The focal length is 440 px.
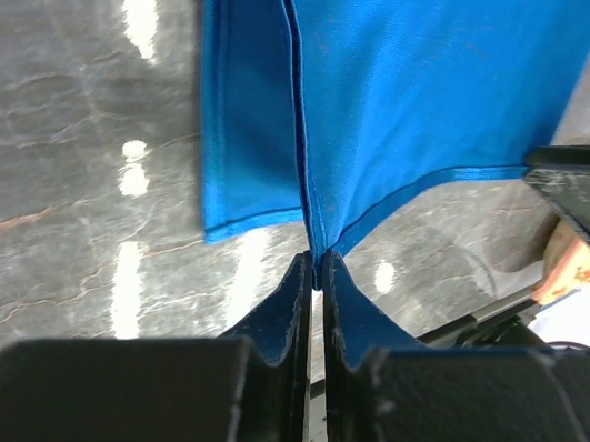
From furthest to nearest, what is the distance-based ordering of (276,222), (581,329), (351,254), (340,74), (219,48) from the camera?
(581,329) > (351,254) > (276,222) > (340,74) > (219,48)

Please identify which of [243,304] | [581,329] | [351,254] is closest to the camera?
[243,304]

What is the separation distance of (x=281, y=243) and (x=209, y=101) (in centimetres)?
9.0

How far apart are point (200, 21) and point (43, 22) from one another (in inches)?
1.68

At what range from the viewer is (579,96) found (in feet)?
1.007

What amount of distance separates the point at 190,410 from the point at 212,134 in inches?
5.45

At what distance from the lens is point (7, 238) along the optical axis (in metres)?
0.146

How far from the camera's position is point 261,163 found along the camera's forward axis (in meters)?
0.177

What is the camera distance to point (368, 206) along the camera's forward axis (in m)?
0.225

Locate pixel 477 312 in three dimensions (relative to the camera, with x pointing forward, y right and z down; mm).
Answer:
(473, 203, 102)

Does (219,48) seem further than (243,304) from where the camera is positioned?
No

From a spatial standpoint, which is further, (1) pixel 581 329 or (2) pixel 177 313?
(1) pixel 581 329

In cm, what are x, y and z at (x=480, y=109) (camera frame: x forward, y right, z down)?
(23.4, 10.4, -6.2)

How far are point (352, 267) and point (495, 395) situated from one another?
24.2cm

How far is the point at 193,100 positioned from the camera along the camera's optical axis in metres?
0.151

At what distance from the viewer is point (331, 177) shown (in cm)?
19.0

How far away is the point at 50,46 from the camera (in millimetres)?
120

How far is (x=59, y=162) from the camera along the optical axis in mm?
140

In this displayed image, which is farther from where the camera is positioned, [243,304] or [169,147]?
[243,304]

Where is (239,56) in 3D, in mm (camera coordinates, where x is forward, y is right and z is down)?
(148, -19, -56)

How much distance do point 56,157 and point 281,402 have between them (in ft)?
0.396

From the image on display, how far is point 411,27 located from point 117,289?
0.165 metres

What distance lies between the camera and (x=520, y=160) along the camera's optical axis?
0.266 m
